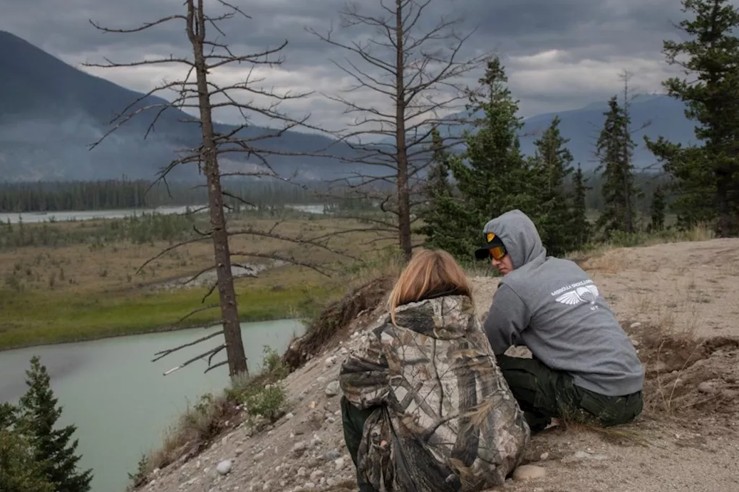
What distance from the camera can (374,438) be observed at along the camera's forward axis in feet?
11.9

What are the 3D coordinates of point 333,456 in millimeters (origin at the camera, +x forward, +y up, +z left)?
(5911, -2026, 347)

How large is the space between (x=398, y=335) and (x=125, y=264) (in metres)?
73.2

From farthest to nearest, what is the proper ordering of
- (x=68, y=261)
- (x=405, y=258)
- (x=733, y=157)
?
(x=68, y=261) > (x=733, y=157) > (x=405, y=258)

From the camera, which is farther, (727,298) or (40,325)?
(40,325)

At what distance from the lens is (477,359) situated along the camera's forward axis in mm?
3632

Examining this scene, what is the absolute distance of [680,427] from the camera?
4538 millimetres

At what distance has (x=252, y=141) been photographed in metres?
12.9

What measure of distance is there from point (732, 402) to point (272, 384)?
20.4 feet

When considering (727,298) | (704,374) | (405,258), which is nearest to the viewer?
(704,374)

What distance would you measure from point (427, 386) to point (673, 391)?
2834 mm

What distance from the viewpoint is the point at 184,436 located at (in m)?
9.85

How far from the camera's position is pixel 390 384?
3.56 meters

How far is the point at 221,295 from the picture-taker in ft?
42.4

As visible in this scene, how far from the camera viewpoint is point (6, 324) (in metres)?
44.3

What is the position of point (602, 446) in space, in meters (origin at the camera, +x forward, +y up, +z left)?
(4.21, -1.34, -1.56)

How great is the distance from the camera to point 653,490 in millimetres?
3621

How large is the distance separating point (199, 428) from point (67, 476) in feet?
31.4

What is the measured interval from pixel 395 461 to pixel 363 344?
693 mm

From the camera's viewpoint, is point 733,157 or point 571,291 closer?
point 571,291

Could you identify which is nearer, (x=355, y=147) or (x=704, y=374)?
(x=704, y=374)

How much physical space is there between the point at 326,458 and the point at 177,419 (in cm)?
606

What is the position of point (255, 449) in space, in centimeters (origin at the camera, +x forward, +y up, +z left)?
(712, -238, 134)
